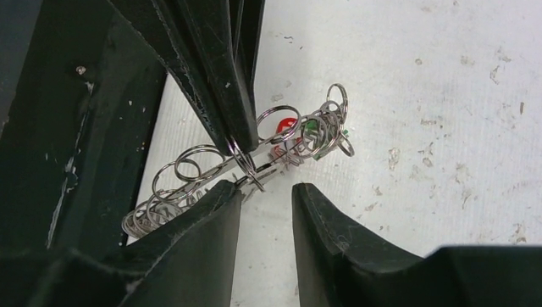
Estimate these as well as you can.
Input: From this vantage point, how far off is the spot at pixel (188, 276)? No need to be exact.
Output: 7 cm
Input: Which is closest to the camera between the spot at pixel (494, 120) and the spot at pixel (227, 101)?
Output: The spot at pixel (227, 101)
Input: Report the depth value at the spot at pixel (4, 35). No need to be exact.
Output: 35 cm
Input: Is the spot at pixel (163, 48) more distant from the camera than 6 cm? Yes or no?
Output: Yes
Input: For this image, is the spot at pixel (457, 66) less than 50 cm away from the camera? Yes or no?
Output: Yes
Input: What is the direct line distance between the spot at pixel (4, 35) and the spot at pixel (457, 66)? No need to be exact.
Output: 45 cm
